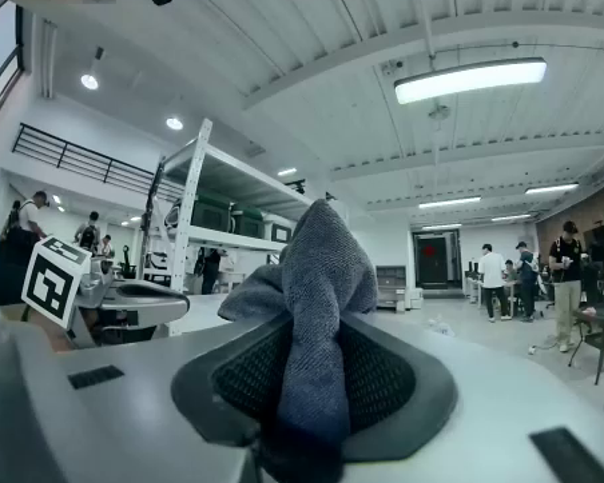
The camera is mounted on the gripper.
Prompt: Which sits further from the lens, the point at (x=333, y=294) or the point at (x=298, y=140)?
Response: the point at (x=298, y=140)

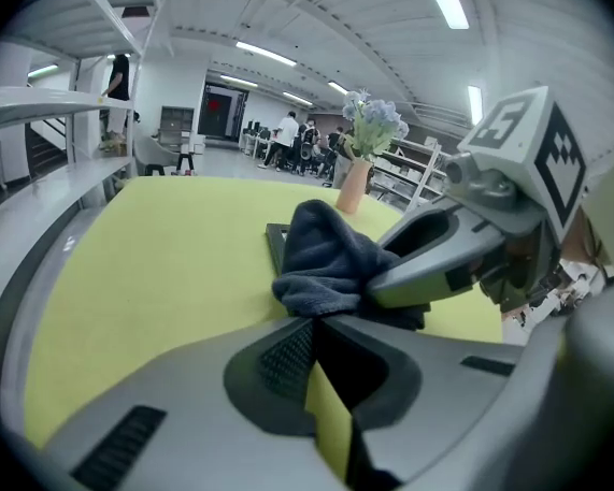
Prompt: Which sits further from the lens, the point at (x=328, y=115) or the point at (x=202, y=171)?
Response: the point at (x=328, y=115)

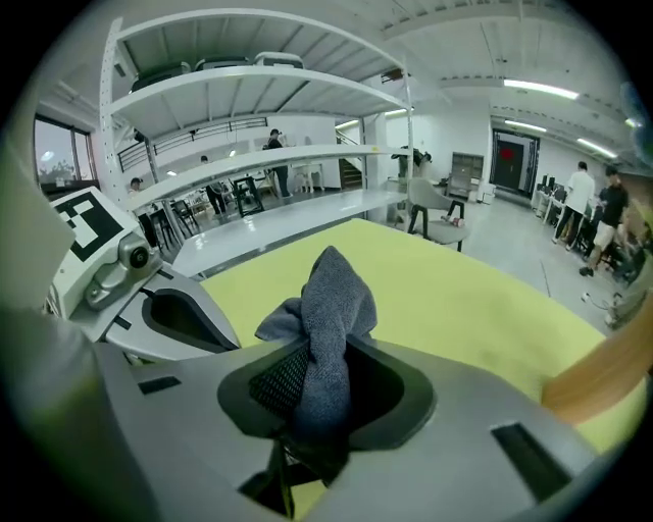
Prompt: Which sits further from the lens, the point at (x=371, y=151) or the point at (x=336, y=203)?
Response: the point at (x=336, y=203)

